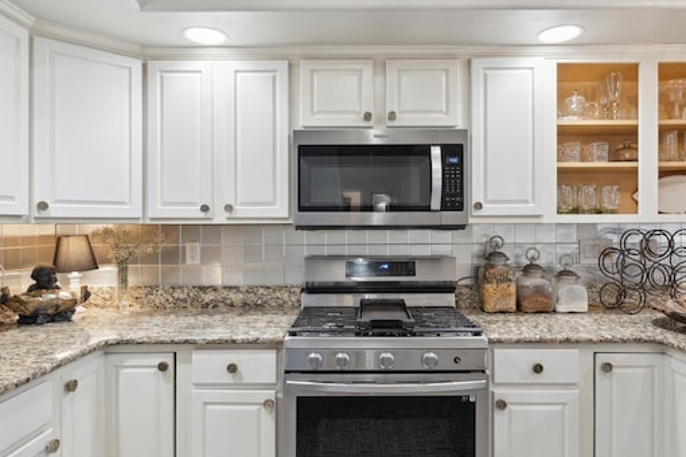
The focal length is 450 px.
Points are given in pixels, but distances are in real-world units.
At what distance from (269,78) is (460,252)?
4.22 feet

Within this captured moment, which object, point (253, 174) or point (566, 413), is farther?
point (253, 174)

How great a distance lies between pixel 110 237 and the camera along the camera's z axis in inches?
93.5

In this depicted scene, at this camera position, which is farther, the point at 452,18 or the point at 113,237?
the point at 113,237

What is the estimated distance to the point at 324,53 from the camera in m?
2.10

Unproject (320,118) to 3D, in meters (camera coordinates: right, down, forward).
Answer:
(-0.10, -0.50, 2.11)

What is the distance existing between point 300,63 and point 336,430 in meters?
1.59

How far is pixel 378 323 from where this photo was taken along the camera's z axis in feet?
6.16

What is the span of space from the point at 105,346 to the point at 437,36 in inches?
73.4

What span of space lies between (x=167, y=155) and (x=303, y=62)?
76 centimetres

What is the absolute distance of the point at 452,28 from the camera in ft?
6.21

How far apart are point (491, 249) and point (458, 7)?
1195 mm

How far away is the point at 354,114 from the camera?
2.10m

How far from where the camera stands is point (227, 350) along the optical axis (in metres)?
1.81

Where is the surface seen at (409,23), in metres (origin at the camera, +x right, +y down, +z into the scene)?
(0.27, -0.84, 1.85)

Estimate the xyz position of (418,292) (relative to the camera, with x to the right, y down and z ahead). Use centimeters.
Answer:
(39, 33, 230)

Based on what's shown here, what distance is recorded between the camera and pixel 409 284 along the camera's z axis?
2306mm

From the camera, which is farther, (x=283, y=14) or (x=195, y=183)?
(x=195, y=183)

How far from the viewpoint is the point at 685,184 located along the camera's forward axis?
6.95 feet

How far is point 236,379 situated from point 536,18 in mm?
1861

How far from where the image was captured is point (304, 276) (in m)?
2.36
